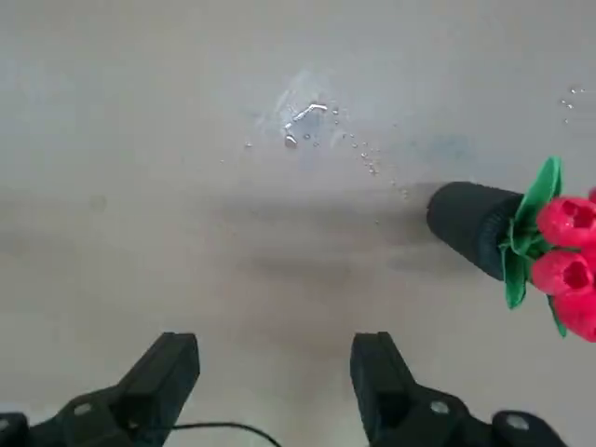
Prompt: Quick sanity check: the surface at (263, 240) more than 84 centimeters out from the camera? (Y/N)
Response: N.

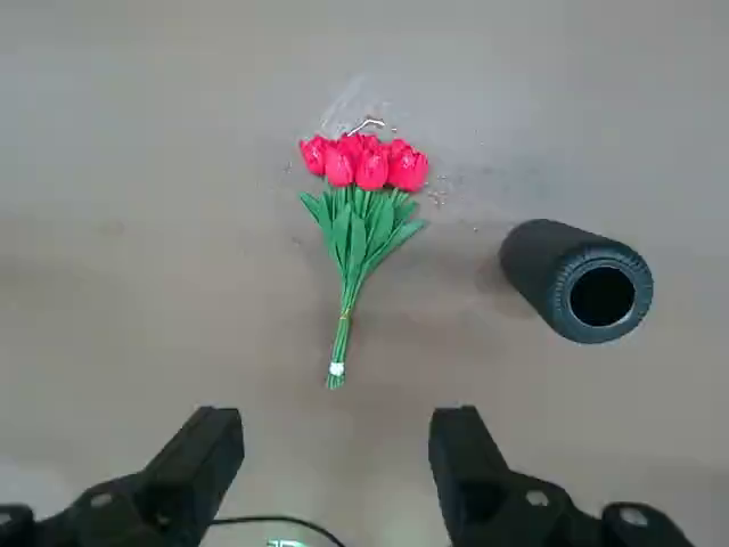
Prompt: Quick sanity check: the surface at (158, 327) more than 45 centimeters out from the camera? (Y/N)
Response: Y.

